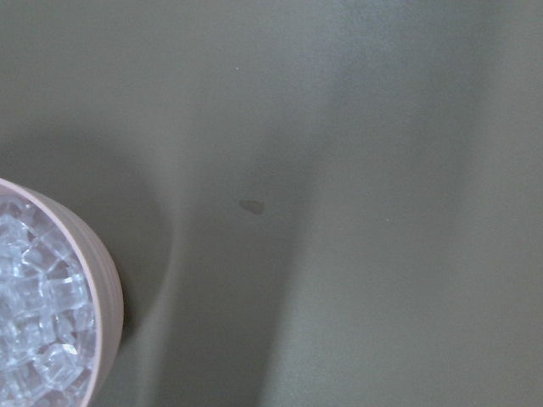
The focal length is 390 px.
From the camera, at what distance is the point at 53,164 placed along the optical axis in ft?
1.13

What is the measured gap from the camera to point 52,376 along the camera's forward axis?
279 millimetres

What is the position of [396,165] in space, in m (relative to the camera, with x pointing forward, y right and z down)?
(0.312, 0.099, -0.029)

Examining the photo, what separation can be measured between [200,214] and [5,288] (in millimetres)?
149

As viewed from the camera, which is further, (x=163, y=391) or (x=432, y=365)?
(x=163, y=391)

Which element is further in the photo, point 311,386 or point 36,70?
point 36,70

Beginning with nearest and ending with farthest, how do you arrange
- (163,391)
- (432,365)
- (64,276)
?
(64,276), (432,365), (163,391)

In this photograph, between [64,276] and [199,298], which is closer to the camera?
[64,276]

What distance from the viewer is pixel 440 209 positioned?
1.008 feet

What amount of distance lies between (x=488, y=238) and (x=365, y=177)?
4.12 inches

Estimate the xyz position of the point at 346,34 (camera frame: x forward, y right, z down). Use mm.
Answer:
(319, 60, -137)

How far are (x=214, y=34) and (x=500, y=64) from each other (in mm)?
231

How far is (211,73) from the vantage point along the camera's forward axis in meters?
0.33

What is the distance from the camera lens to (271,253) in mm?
321

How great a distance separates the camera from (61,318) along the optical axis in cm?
28.2

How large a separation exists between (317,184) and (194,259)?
0.12 metres

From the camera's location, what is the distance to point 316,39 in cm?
32.2

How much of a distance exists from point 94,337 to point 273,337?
13.5 cm

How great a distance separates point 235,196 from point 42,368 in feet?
0.62

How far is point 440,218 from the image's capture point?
1.008ft

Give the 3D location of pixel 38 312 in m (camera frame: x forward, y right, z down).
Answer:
(0.281, -0.168, 0.079)

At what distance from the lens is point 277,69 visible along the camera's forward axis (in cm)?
32.5

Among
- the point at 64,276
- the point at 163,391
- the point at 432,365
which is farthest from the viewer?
the point at 163,391
